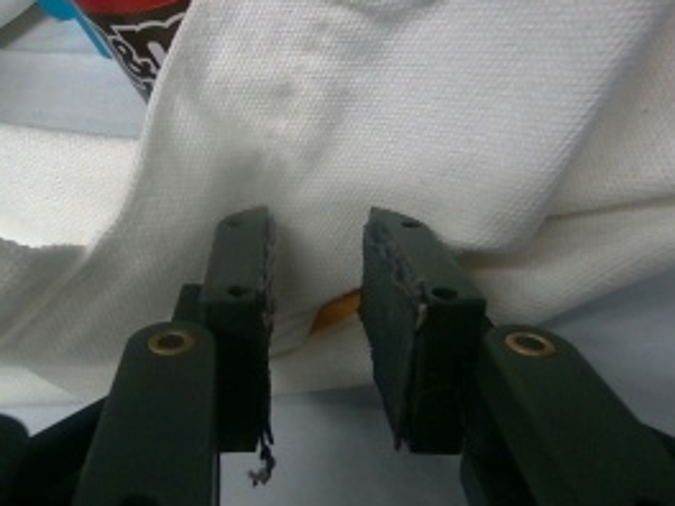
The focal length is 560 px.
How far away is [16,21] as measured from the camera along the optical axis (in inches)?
9.32

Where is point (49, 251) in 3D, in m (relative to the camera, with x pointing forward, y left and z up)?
(0.077, 0.042, 0.000)

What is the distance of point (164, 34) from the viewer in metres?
0.100

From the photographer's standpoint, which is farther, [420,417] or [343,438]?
[343,438]

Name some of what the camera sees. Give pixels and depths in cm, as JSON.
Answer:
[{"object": "bag", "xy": [492, 80], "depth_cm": 8.5}]

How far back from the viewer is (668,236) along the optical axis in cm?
9.5

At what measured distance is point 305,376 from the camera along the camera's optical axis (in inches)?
4.63

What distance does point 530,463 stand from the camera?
2.24 inches

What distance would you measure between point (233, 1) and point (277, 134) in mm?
25

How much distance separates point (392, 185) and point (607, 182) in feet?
0.109

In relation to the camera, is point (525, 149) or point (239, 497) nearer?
point (525, 149)

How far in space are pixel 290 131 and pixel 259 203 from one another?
1.5 cm

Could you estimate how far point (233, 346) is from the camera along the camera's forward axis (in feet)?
0.228

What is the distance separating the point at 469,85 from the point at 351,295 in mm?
49

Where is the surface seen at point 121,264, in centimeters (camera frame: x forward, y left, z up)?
(8.7, 3.5, -0.2)

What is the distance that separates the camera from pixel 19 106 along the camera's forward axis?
0.202 meters

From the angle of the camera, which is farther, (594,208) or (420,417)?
(594,208)

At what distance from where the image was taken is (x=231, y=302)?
0.222 ft
